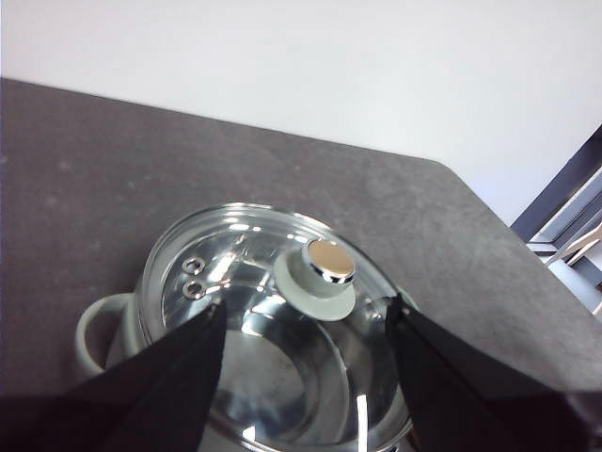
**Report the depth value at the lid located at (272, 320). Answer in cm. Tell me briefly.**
The lid located at (272, 320) appears at a camera distance of 44.8 cm.

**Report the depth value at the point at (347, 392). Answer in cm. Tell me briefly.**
The point at (347, 392) appears at a camera distance of 41.5 cm.

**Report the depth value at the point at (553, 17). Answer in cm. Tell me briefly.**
The point at (553, 17) appears at a camera distance of 96.9 cm.

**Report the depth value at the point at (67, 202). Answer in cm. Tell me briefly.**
The point at (67, 202) appears at a camera distance of 50.8 cm.

